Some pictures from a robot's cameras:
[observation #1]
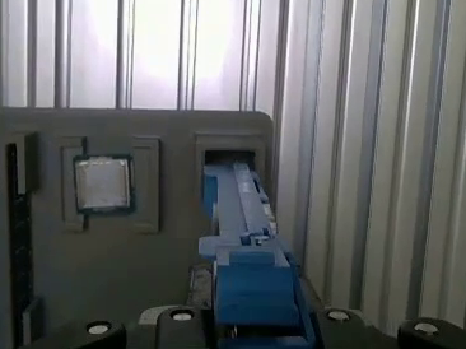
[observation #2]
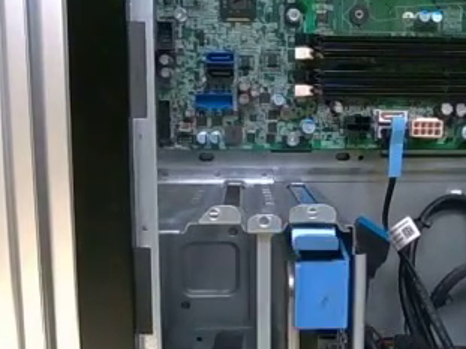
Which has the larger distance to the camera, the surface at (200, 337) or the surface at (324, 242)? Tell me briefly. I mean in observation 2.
The surface at (200, 337) is deeper.
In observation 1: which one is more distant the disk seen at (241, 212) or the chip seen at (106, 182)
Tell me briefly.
The chip is further away.
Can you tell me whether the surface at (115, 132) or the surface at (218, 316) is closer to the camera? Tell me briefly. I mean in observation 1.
The surface at (218, 316) is closer to the camera.
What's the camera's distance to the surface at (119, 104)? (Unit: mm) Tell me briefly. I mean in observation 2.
It's about 199 mm away.
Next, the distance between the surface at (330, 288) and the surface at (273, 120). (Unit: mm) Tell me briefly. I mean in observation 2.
They're about 155 mm apart.
